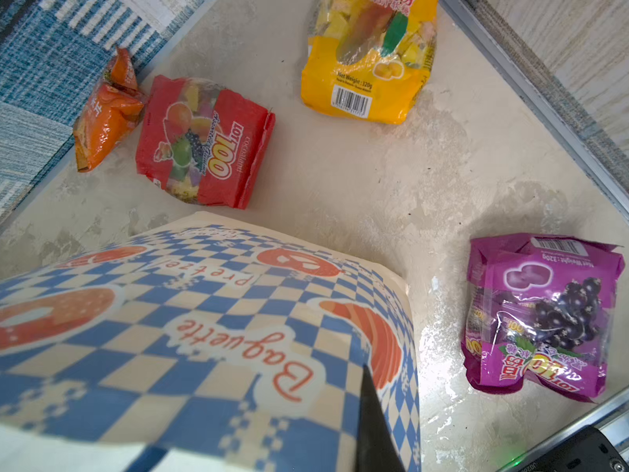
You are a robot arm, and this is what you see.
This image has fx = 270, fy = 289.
> longest dimension the pale orange snack packet at (112, 112)
A: 1335 mm
B: 656 mm
C: 322 mm
D: 158 mm
D
> If you stretched a string from the pale orange snack packet at (112, 112) straight to the purple berry packet at (542, 279), how long would it be?
A: 980 mm
B: 550 mm
B
